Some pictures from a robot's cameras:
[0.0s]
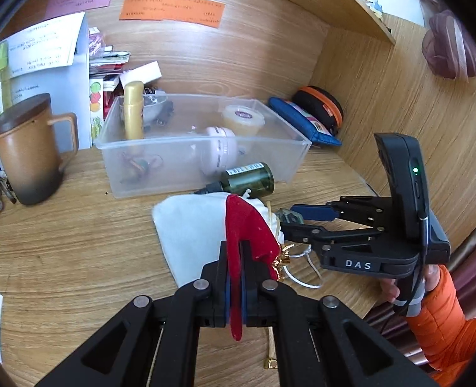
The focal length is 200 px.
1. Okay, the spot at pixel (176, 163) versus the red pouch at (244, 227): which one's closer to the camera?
The red pouch at (244, 227)
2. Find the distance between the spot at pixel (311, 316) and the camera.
6 cm
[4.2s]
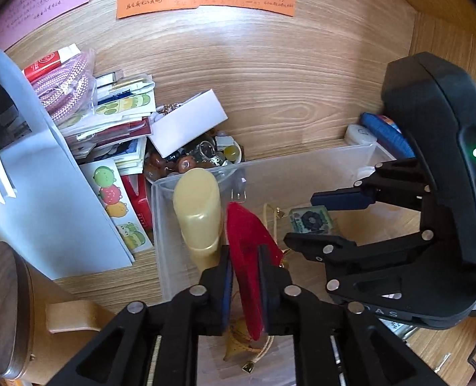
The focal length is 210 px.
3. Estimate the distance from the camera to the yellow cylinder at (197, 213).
10 cm
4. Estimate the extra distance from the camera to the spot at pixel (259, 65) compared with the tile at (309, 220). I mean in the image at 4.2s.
6 cm
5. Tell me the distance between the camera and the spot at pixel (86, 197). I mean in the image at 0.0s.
18 cm
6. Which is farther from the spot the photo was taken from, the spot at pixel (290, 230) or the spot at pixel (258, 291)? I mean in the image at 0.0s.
The spot at pixel (290, 230)
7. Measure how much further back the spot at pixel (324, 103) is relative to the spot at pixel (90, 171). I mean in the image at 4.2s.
18 cm
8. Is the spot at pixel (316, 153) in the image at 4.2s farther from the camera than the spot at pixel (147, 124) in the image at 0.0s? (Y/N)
N
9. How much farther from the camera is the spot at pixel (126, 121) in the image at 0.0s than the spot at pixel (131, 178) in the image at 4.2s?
6 cm
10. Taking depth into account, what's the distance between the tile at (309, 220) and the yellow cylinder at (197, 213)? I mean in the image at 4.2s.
10 cm
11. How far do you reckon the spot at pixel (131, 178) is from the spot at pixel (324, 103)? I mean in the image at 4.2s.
31 cm
